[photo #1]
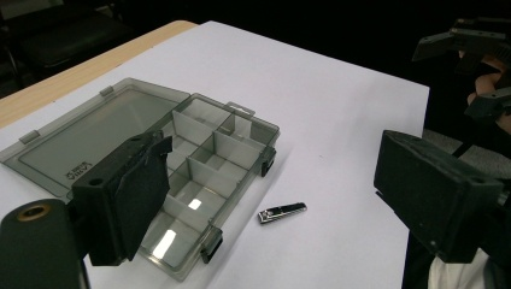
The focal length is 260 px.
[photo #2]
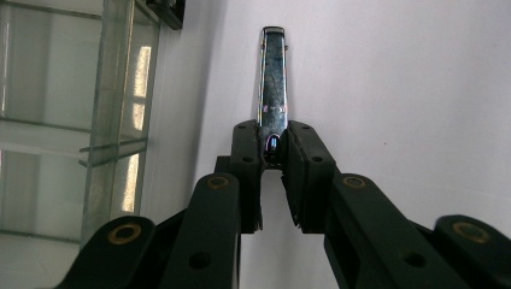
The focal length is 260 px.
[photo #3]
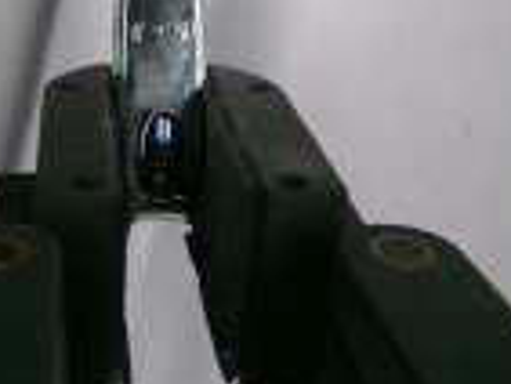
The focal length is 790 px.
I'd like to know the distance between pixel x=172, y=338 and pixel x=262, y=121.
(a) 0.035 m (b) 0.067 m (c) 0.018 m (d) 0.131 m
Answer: (b) 0.067 m
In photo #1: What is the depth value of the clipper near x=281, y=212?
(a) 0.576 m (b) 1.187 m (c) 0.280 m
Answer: (c) 0.280 m
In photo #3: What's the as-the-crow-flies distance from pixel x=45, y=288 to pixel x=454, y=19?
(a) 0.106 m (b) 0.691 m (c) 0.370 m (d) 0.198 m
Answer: (a) 0.106 m
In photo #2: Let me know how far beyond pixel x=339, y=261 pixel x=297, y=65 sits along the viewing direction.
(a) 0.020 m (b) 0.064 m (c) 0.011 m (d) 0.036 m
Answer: (d) 0.036 m
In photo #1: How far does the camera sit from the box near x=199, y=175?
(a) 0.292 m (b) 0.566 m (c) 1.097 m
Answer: (a) 0.292 m
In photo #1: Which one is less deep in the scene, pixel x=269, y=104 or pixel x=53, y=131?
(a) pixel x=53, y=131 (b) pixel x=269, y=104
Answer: (a) pixel x=53, y=131
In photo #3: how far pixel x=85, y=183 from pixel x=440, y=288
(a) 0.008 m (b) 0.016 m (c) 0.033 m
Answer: (c) 0.033 m
